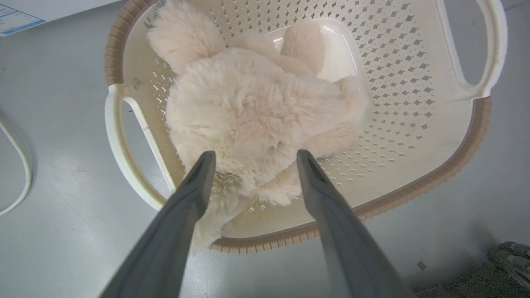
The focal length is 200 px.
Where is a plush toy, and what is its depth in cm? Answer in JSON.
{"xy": [253, 110], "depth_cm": 12.8}
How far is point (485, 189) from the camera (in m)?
0.33
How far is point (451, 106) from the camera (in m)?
0.19
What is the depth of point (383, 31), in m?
0.23
